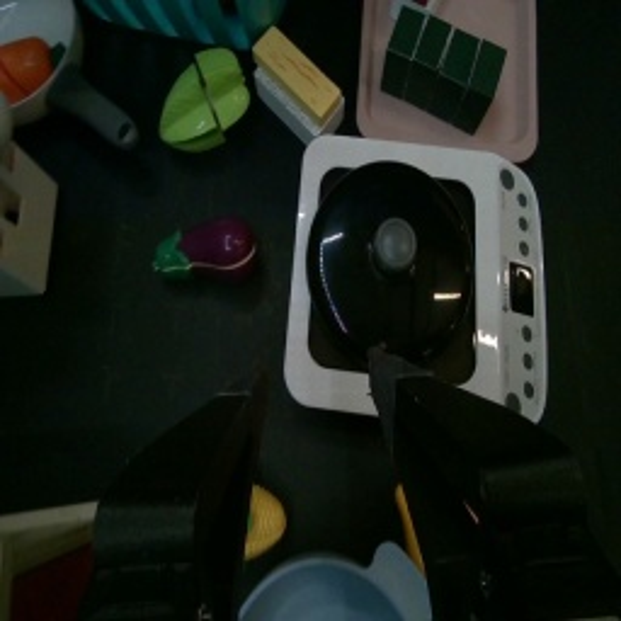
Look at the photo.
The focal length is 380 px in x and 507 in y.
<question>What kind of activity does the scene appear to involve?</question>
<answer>Robotic manipulation of toy kitchen items.</answer>
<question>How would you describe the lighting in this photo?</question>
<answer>The scene is dimly lit, with much of the image appearing dark.</answer>
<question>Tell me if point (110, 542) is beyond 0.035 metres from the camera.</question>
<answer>Yep.</answer>
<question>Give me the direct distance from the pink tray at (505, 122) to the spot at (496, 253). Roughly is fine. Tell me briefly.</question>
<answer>Estimated: 0.11 metres.</answer>
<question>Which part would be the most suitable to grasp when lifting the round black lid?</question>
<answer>The grey knob at its centre.</answer>
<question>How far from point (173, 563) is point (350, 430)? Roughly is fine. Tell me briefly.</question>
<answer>About 0.21 metres.</answer>
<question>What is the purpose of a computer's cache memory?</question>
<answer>It stores frequently used data so that the processor can access it more quickly.</answer>
